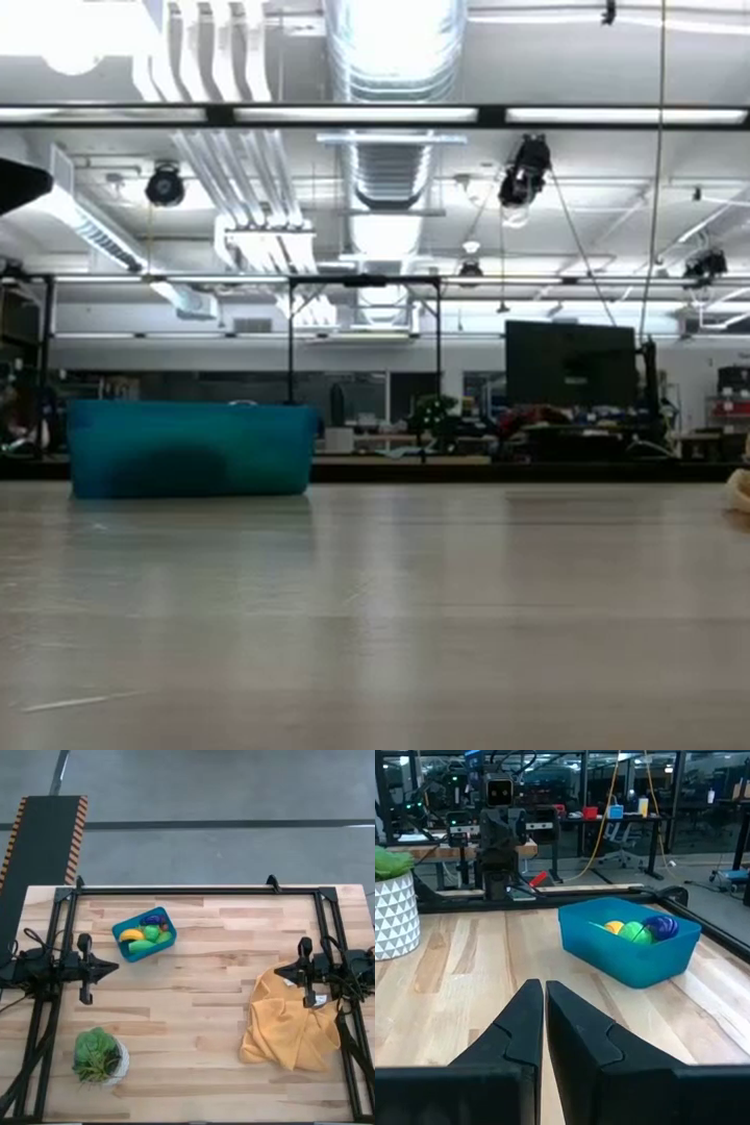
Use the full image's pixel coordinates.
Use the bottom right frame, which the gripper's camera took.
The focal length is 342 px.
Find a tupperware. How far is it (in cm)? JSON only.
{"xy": [630, 963], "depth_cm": 43.1}
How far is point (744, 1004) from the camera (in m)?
0.41
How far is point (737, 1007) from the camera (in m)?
0.40
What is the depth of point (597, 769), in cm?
421.4
